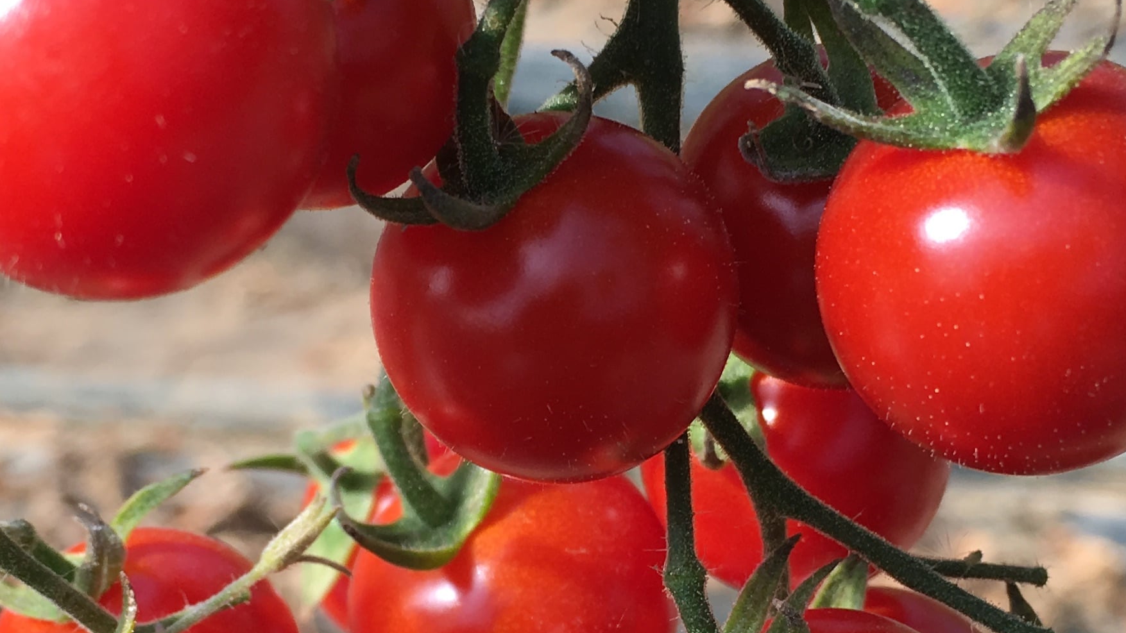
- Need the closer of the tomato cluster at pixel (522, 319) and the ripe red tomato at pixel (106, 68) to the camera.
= ripe red tomato
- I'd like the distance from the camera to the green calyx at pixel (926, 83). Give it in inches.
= 8
